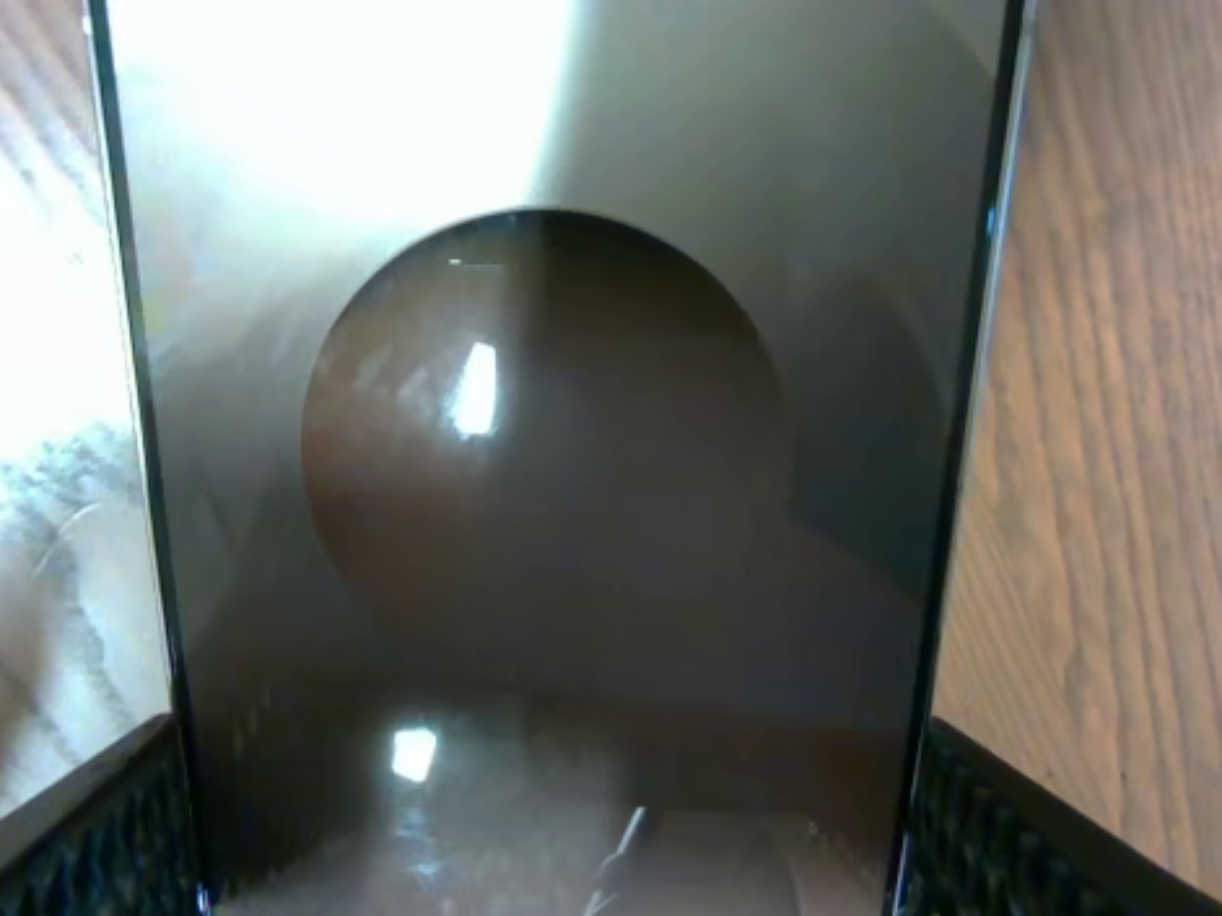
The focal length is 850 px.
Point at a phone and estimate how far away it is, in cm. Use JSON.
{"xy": [556, 250], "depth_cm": 7.6}
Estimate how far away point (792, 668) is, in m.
0.087
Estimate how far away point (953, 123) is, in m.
0.072
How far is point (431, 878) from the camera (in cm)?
9.4
